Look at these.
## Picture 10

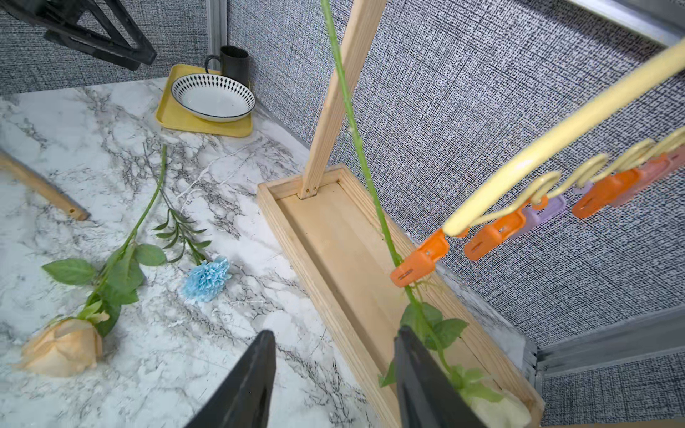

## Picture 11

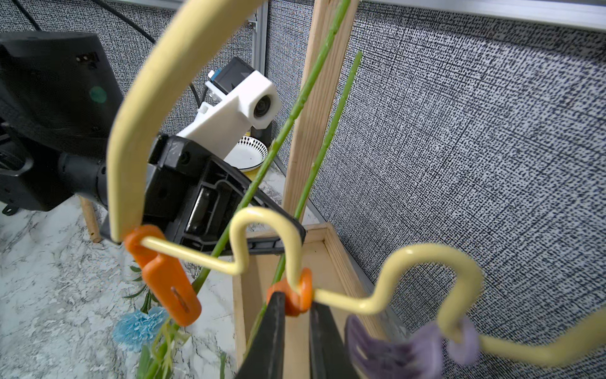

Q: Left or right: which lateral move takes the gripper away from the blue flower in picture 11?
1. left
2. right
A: 2. right
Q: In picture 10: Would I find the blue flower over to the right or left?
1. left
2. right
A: 1. left
